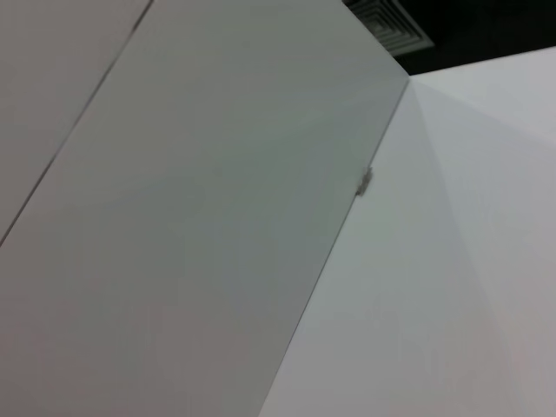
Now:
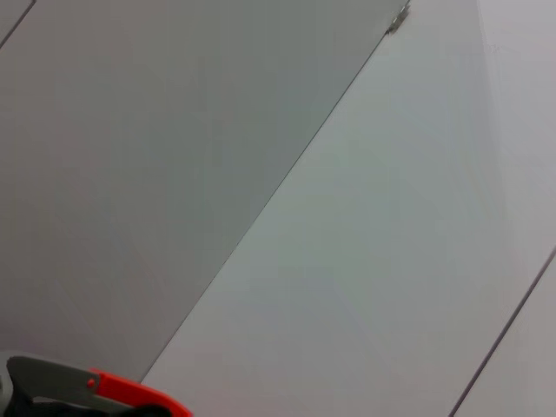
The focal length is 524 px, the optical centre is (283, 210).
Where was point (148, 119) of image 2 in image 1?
[124, 346]
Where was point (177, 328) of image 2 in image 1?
out of view
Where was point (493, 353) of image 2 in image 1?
out of view
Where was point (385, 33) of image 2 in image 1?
[355, 195]
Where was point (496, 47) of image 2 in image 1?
[464, 200]
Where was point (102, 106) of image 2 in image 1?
[72, 348]
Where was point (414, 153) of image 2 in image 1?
[410, 325]
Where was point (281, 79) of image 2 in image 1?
[258, 267]
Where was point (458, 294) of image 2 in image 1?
out of view
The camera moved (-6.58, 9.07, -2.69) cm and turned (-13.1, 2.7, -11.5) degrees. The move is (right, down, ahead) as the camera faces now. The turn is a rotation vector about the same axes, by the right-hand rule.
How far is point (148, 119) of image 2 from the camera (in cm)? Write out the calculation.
In image 1: (124, 346)
Lens distortion: small
Corrected for the turn = (124, 346) rotated by (13.1, -2.7, 11.5) degrees = (89, 189)
Parallax in y = 189 - 119 = 70 px
Pixels from centre = 189 - 210 = -21 px
Depth = (focal length · move down - pixels from centre · move ahead) / parallax = (524 · 9.07 - (-21) · (-2.69)) / 70 = (4752.68 - 56.49) / 70 = 4696.19 / 70 = 67.1 cm
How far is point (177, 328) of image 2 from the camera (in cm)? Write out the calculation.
In image 1: out of view, so can't triangulate
Estimated depth ≈ 83.4 cm
